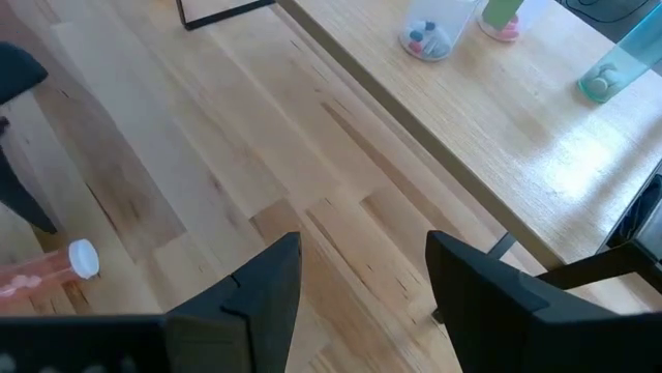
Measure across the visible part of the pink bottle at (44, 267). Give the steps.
Actual size ≈ 2.4 cm
Opposite edges: (41, 256), (51, 287)
Size in the image = √((51 − 41)² + (287 − 256)²) = 33 px
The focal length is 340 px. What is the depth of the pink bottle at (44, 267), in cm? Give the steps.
Depth = focal length × actual size ÷ size in the image = 340 × 2.4 ÷ 33 = 24.7 cm
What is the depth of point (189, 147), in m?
0.304
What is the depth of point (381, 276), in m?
0.283
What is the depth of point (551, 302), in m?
0.062
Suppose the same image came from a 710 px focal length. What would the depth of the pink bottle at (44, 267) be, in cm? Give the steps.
Depth = focal length × actual size ÷ size in the image = 710 × 2.4 ÷ 33 = 51.6 cm
